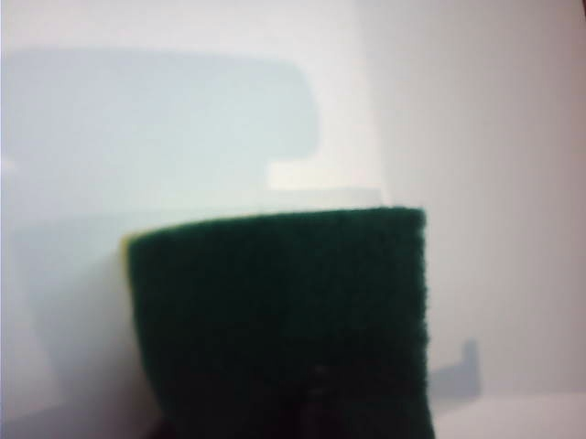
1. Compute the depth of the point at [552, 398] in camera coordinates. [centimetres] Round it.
Roughly 16 cm.
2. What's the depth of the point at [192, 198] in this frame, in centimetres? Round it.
Looks like 11 cm.
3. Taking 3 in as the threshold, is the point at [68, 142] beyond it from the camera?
yes
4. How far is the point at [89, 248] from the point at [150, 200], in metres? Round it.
The distance is about 0.02 m.
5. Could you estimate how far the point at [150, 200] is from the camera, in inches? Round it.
Its depth is about 4 in.
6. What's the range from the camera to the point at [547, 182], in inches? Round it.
Approximately 7 in.
